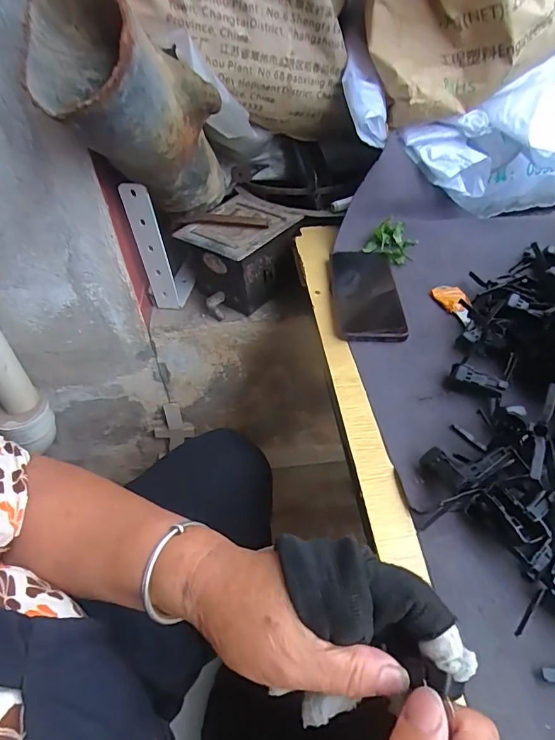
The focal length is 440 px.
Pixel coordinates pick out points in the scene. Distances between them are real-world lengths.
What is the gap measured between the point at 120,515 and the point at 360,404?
23.8cm

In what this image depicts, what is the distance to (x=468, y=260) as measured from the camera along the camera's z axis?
609 millimetres

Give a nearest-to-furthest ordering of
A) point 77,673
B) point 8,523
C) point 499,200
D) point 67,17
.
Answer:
point 77,673
point 8,523
point 67,17
point 499,200

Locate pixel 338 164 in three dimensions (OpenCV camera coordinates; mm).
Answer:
(101, -343, 741)

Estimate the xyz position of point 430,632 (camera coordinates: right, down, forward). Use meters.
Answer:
(0.072, 0.123, 0.208)

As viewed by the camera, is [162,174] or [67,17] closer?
[67,17]

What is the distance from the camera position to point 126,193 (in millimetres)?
546

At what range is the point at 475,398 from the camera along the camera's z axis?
1.406 ft

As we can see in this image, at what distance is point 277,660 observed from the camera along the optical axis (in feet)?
0.667

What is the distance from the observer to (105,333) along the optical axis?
0.651 meters

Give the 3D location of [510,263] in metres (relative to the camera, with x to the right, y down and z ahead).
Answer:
(0.316, -0.145, 0.602)

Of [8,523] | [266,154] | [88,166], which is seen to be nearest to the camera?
[8,523]

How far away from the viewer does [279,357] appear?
71.7cm

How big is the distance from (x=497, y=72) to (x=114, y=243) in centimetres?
53.7

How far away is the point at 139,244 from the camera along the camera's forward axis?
1.995 feet

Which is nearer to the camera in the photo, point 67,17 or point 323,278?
point 67,17

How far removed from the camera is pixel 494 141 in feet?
2.185

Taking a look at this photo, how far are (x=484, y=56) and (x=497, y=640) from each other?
65.7 centimetres

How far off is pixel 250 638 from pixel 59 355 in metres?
0.568

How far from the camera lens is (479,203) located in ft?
2.521

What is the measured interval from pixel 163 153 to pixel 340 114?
30.0cm

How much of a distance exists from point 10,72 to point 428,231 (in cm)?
53.9

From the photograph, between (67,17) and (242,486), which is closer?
(67,17)
